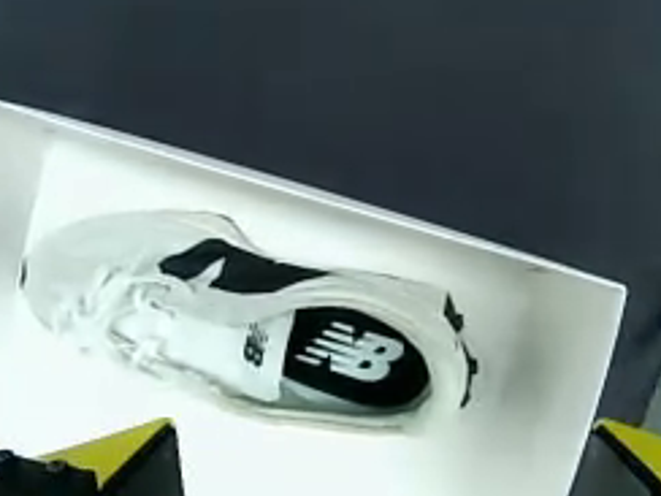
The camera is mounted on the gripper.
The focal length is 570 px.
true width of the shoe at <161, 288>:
3.0 inches
